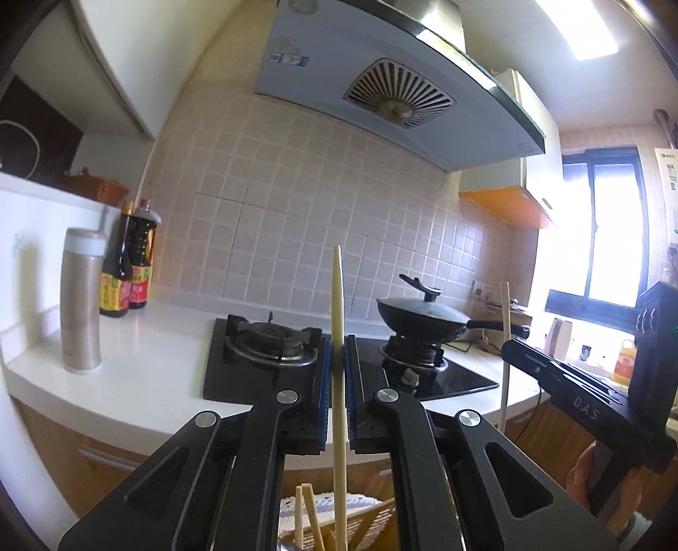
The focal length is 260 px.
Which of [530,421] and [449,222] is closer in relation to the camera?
[530,421]

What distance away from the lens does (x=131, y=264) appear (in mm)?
504

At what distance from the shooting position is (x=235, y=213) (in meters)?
0.766

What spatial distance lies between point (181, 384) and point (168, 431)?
11.5 cm

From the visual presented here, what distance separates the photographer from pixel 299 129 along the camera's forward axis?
0.807 metres

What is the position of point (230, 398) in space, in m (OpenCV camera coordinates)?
(-0.160, 0.179, 0.330)

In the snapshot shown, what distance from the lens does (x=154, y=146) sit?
61.0 cm

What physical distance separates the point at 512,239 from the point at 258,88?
4.932 feet

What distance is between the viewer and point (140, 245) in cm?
53.5

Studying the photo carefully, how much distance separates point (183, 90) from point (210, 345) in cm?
85.3

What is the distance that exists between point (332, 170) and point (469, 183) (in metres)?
0.655

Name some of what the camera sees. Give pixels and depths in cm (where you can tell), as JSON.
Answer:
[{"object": "woven utensil holder", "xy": [373, 516]}, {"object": "pale wooden chopstick", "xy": [337, 305], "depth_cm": 13.5}]

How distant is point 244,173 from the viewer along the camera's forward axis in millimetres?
760

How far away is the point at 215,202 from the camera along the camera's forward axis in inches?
29.00

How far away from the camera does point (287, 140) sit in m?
0.797

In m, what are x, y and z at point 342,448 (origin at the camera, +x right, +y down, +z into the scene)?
(0.002, 0.084, 0.107)

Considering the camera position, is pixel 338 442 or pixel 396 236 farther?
pixel 396 236
